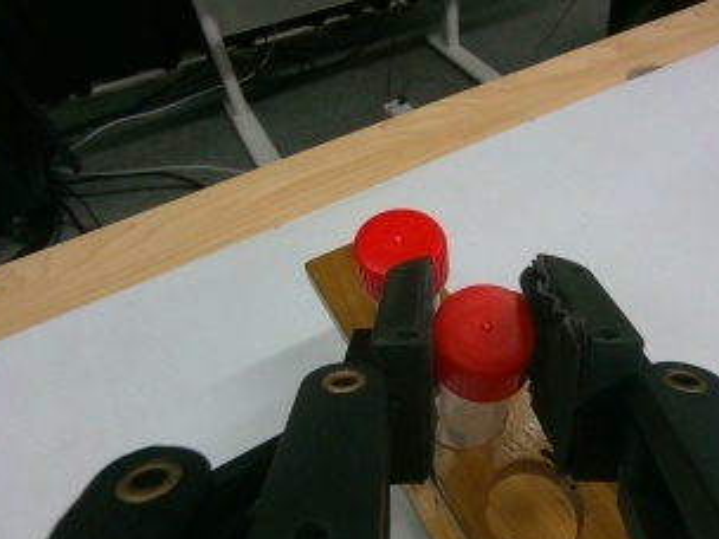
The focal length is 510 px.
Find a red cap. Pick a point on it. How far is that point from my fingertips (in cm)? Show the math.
Where the fingertips would meet: at (482, 314), depth ≈ 11.2 cm
Red cap: at (481, 317), depth ≈ 9.0 cm
Forward = object depth − fingertip depth = 9.0 − 11.2 = -2.2 cm
Right of the fingertips ≈ -0.2 cm
Down from the fingertips ≈ -0.1 cm
Total distance = √(forward² + right² + down²) = √((-2.2)² + (-0.2)² + (-0.1)²) = 2.2 cm
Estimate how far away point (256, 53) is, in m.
1.793
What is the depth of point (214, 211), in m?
0.358
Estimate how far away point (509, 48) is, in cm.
175.0
